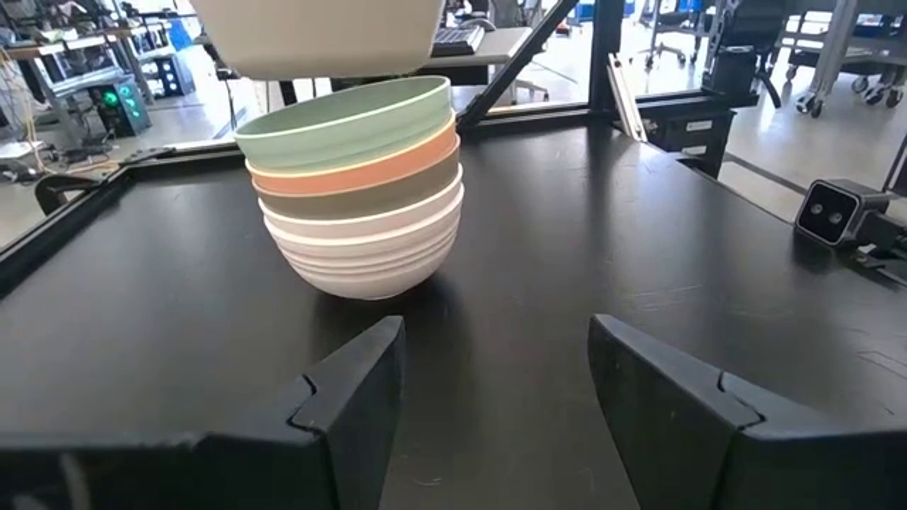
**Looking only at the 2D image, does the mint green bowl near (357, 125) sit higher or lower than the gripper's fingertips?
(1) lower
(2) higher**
2

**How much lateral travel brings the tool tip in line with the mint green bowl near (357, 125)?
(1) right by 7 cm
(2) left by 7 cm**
2

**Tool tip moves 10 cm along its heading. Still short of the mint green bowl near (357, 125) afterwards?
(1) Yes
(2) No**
1

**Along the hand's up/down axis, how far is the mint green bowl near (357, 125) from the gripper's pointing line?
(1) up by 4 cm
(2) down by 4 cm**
1

